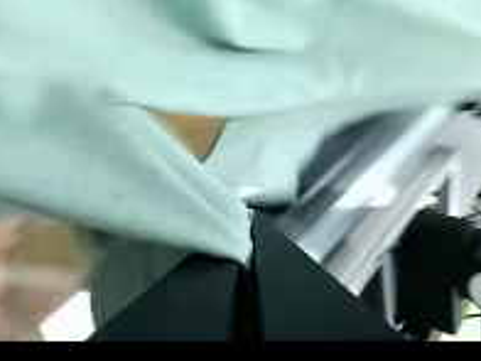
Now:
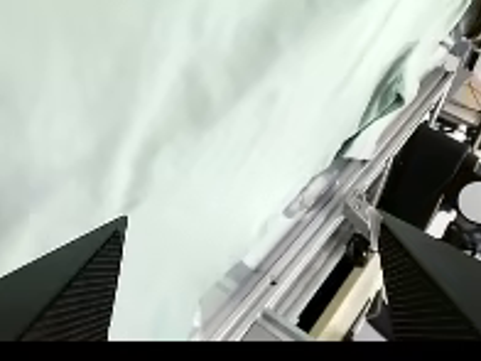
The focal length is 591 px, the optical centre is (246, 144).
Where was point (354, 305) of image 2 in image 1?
out of view
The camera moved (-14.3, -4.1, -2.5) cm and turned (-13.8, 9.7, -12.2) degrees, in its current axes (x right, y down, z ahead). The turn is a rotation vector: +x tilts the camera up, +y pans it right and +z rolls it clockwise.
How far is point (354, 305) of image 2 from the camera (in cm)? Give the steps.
Match in image 1: out of view, so can't triangulate
Estimated depth ≈ 93.4 cm
